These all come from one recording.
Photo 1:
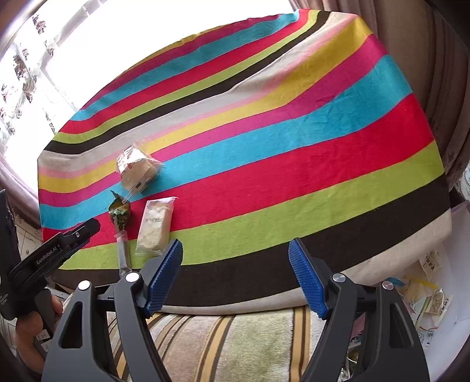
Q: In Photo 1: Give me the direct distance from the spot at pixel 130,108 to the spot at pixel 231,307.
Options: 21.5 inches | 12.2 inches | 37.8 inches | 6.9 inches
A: 21.5 inches
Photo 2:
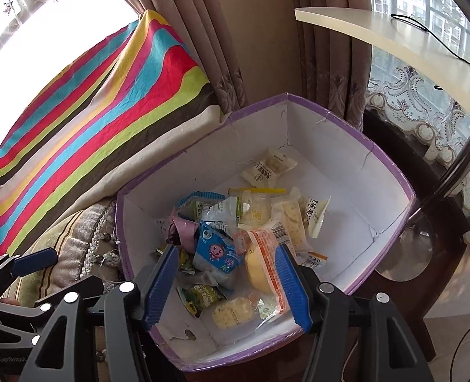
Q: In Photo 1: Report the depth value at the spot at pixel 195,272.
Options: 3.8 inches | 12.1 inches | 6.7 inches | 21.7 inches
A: 6.7 inches
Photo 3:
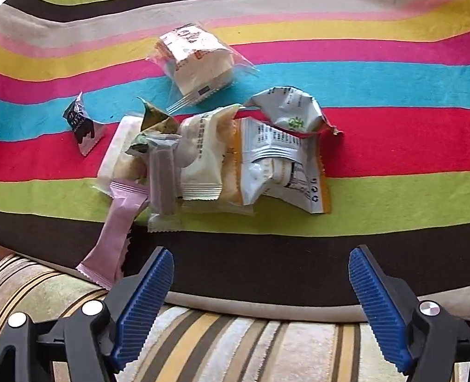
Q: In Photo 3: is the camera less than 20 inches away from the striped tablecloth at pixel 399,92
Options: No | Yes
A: Yes
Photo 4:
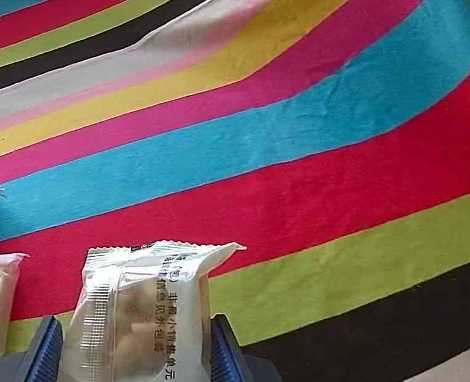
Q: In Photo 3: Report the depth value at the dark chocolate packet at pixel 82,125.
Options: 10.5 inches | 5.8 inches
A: 10.5 inches
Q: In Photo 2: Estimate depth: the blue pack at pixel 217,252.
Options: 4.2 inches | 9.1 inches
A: 9.1 inches
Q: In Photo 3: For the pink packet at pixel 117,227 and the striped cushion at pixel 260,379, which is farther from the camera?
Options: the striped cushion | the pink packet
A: the pink packet
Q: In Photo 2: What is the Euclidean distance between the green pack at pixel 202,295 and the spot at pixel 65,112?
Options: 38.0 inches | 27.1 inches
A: 27.1 inches
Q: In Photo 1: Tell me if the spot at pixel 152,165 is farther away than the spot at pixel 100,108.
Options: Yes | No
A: No
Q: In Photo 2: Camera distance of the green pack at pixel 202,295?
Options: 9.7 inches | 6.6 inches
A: 9.7 inches
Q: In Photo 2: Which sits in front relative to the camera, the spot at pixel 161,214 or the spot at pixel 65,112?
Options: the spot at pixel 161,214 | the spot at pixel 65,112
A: the spot at pixel 161,214
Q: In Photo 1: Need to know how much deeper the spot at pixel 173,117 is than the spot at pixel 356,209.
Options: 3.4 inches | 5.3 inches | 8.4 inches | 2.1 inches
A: 8.4 inches
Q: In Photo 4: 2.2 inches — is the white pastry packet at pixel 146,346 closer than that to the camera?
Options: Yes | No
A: No
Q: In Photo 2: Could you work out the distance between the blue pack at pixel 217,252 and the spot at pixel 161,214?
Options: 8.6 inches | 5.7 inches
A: 5.7 inches
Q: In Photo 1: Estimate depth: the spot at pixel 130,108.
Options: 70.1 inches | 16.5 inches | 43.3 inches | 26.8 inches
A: 16.5 inches
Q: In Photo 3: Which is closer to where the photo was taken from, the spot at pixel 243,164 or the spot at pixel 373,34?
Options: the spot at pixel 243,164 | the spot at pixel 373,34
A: the spot at pixel 243,164
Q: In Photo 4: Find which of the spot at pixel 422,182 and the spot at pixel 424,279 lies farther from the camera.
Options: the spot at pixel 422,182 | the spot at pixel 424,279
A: the spot at pixel 422,182
